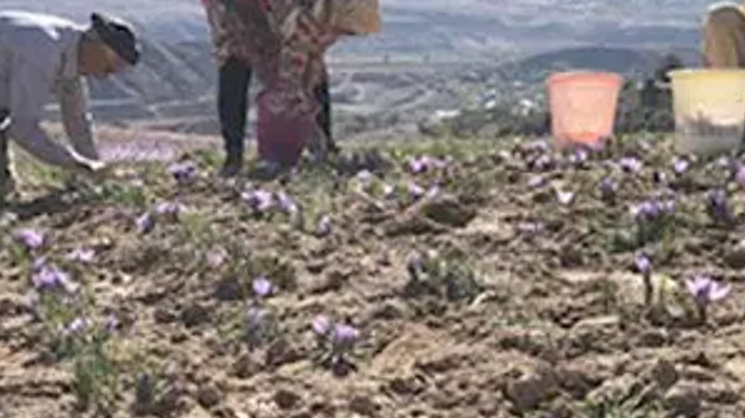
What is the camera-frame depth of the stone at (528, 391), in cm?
335.7
